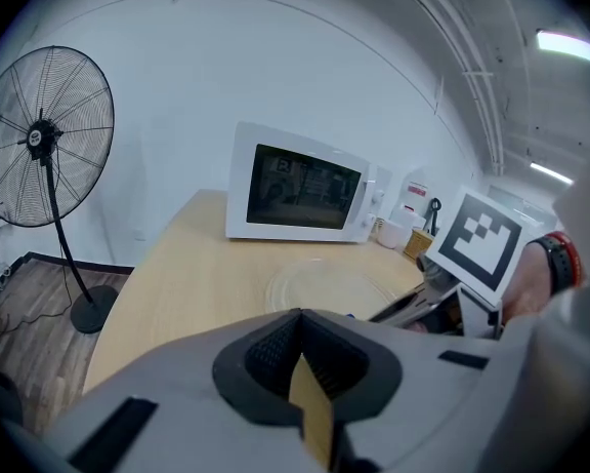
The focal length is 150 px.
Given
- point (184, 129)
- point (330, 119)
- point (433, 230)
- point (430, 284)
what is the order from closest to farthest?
1. point (430, 284)
2. point (184, 129)
3. point (330, 119)
4. point (433, 230)

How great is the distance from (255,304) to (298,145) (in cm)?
30.3

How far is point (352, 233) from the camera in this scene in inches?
18.04

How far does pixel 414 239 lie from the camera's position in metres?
0.504

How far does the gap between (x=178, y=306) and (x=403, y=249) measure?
0.731m

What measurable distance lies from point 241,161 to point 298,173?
12.3cm

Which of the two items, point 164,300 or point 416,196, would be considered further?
point 416,196

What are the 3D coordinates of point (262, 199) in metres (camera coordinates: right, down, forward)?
(-0.070, -0.079, 0.325)

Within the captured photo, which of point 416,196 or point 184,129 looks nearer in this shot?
point 184,129

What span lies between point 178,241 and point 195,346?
0.322 m

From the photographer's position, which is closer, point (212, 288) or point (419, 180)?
point (212, 288)

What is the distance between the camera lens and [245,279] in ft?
0.840

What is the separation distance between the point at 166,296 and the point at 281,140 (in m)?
0.331

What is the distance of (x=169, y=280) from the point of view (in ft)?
0.674

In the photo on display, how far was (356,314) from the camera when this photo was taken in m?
0.230

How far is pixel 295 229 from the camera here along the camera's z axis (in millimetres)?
387

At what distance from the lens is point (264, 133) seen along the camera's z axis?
10.27 inches

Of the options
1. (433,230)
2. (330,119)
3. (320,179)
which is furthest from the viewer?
(433,230)

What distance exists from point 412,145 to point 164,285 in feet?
6.668

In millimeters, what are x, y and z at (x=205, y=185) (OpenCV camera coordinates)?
(-563, -317, 871)

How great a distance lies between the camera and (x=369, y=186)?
37.8 centimetres

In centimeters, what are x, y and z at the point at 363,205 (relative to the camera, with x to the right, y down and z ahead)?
(18.6, -8.4, 39.7)

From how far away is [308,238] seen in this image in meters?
0.413
